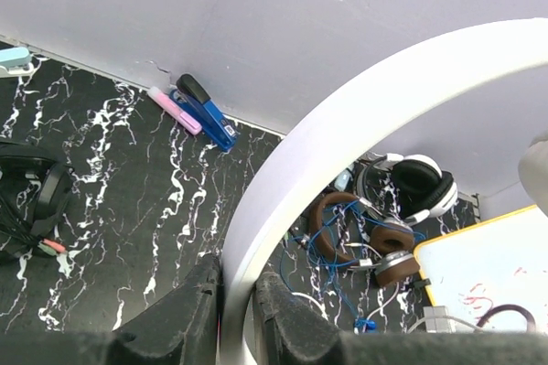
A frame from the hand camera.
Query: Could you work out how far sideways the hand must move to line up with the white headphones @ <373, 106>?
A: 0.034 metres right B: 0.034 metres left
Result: A
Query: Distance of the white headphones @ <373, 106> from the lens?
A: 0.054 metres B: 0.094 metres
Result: B
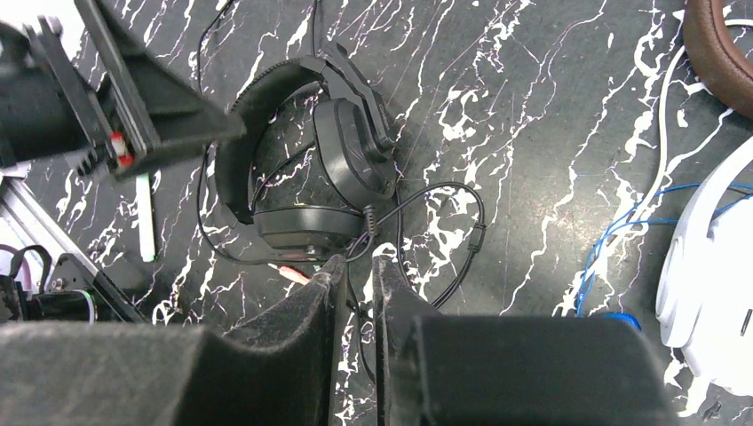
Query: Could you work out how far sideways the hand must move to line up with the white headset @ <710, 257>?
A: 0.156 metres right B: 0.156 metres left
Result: A
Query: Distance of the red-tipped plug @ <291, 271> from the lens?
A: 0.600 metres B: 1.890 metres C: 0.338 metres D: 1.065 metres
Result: C
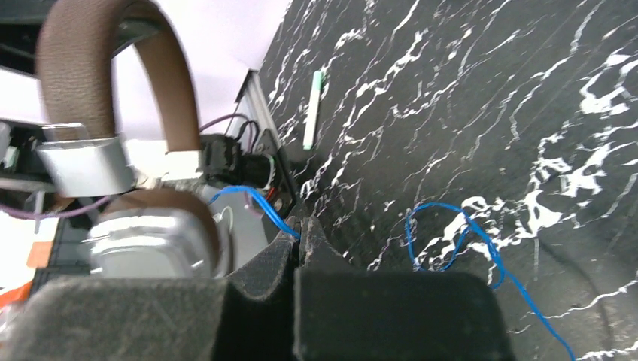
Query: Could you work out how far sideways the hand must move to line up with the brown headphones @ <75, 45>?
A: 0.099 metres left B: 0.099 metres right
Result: A
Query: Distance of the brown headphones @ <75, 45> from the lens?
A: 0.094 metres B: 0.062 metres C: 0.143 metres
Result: C
